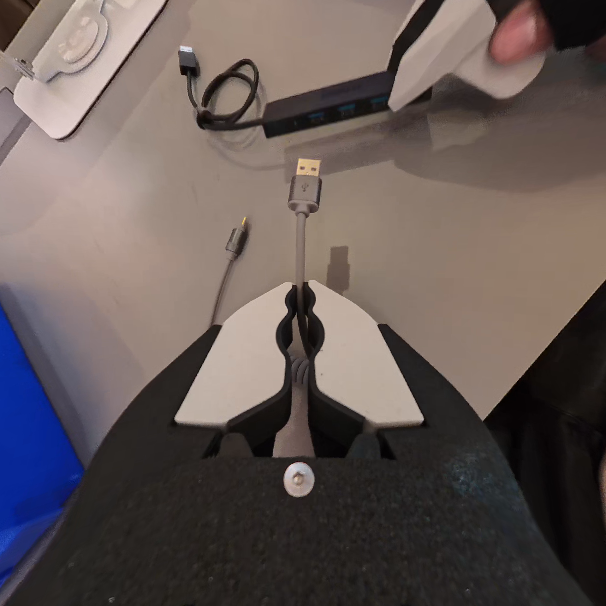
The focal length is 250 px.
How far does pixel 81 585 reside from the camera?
0.123 feet

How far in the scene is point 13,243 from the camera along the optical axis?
29.8 cm

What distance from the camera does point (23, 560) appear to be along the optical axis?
0.705 feet

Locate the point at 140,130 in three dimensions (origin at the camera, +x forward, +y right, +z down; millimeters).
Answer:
(269, -171, -182)

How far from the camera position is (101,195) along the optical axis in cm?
26.9

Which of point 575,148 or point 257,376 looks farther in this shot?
point 575,148

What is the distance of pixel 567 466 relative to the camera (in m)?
0.241

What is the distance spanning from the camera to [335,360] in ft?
0.262

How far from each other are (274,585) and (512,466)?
0.341 metres

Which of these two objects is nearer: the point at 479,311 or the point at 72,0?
the point at 479,311

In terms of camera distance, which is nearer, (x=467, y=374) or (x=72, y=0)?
(x=467, y=374)

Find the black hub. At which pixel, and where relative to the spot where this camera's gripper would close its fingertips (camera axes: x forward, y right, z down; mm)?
(328, 109), offset (20, 17, -114)

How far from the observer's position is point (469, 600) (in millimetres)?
36

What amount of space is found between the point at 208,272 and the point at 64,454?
19.2 centimetres

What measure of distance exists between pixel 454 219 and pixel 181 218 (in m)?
0.221

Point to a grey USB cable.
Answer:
(300,252)

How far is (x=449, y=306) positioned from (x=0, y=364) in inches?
14.81

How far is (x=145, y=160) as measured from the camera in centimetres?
25.9

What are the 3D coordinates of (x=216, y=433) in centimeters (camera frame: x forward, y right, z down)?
(6.1, -2.1, 3.1)
